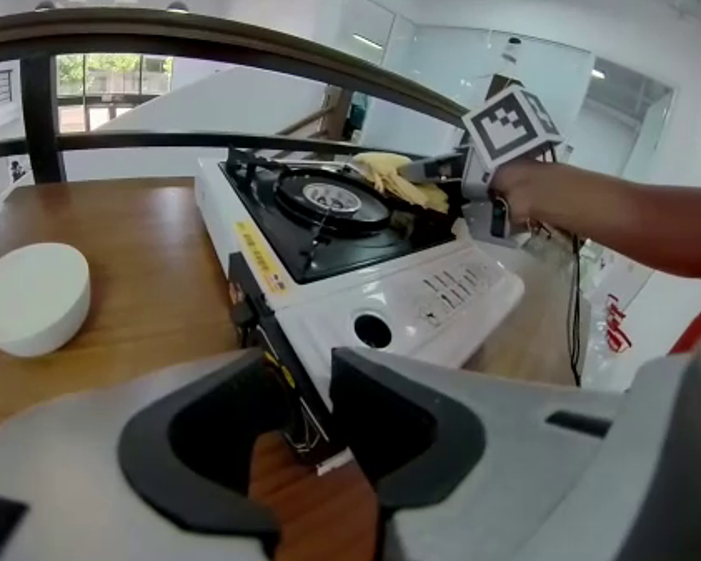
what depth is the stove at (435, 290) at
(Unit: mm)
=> 194 mm
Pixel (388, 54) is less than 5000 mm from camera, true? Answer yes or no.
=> yes
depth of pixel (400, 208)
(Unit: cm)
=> 28.4 cm
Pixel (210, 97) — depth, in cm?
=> 143.7 cm
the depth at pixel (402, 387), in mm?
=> 79 mm
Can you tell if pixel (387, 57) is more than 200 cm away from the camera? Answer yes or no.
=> yes
